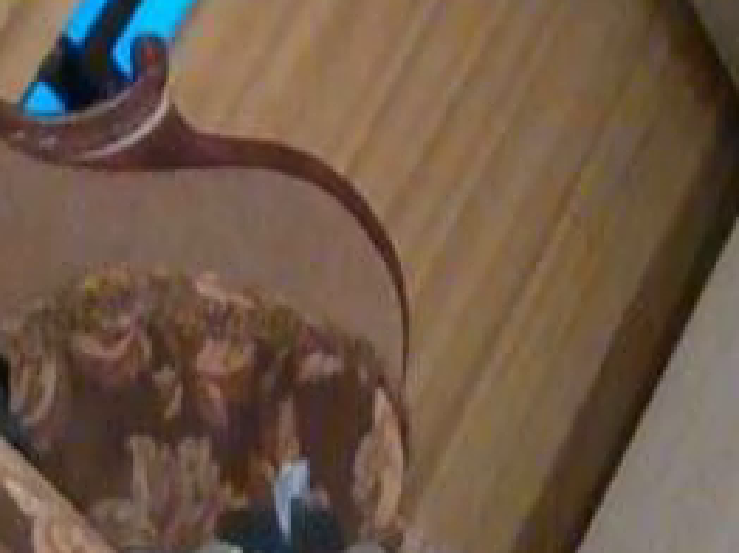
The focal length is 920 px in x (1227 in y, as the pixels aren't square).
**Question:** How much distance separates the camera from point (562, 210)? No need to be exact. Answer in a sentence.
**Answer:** That's 3.2 meters.

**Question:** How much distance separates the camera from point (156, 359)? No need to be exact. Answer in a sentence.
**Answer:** That's 1.4 meters.

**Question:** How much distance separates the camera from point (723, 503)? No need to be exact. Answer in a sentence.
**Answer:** That's 2.7 meters.

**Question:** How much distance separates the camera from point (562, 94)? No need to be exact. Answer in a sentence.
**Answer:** That's 3.1 meters.

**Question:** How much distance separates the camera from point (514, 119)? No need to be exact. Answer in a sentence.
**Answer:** That's 3.0 meters.

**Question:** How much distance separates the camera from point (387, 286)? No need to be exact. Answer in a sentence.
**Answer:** That's 2.1 meters.

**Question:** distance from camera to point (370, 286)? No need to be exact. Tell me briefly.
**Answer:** Depth: 2.1 meters.

